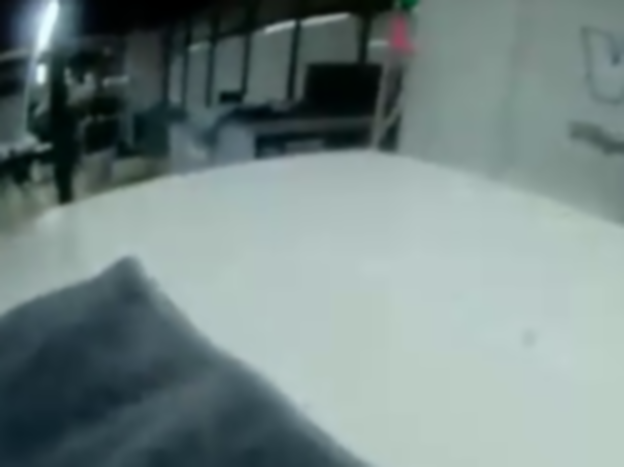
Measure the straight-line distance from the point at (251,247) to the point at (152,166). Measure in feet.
14.1 feet

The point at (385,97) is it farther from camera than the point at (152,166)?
no

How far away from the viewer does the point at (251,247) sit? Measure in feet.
1.4 feet

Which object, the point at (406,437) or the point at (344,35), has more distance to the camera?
the point at (344,35)

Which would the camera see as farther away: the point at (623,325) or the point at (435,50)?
the point at (435,50)

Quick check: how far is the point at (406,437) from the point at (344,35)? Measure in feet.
13.2 feet

